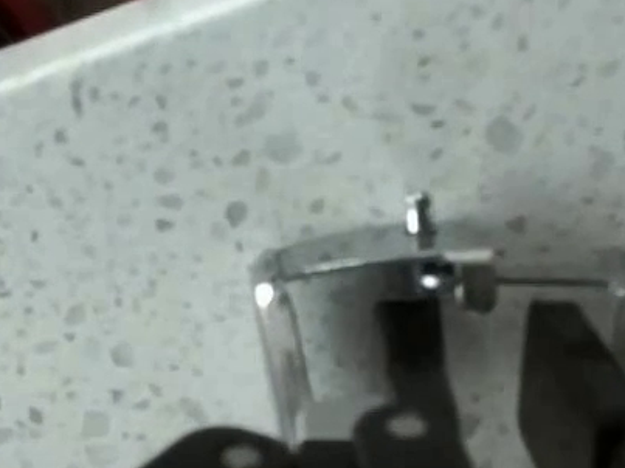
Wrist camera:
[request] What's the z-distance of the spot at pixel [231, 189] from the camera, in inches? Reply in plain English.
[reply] Measured from the camera, the spot at pixel [231, 189] is 6.7 inches away.
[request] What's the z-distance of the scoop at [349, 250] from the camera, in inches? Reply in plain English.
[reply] Measured from the camera, the scoop at [349, 250] is 6.5 inches away.
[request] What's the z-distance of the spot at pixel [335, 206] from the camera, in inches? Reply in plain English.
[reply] Measured from the camera, the spot at pixel [335, 206] is 6.8 inches away.
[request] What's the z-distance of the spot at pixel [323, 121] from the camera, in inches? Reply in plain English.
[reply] Measured from the camera, the spot at pixel [323, 121] is 6.6 inches away.
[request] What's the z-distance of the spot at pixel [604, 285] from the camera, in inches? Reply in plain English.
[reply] Measured from the camera, the spot at pixel [604, 285] is 6.5 inches away.
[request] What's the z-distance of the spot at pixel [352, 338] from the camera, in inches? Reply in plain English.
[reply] Measured from the camera, the spot at pixel [352, 338] is 6.7 inches away.
